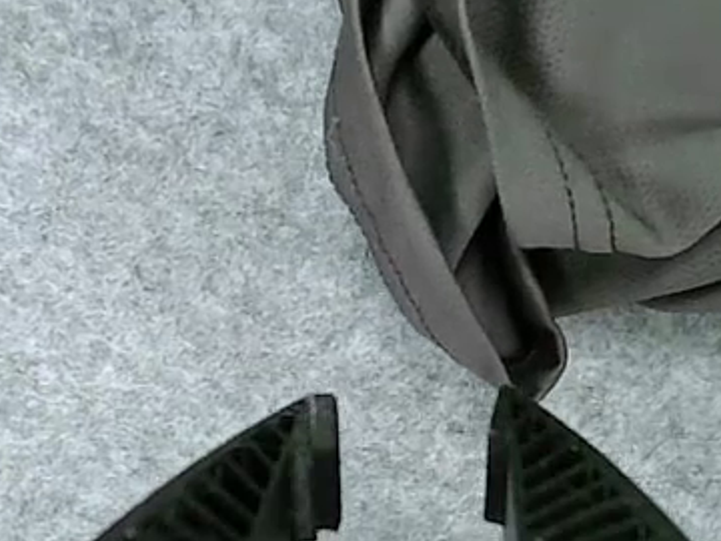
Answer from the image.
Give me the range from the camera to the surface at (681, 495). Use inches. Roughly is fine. 9
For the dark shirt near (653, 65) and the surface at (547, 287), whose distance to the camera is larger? surface at (547, 287)
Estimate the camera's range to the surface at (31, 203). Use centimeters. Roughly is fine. 22
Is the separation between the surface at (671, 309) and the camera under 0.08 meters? No
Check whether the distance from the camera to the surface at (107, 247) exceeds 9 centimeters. Yes
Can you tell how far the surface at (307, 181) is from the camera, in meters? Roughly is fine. 0.21
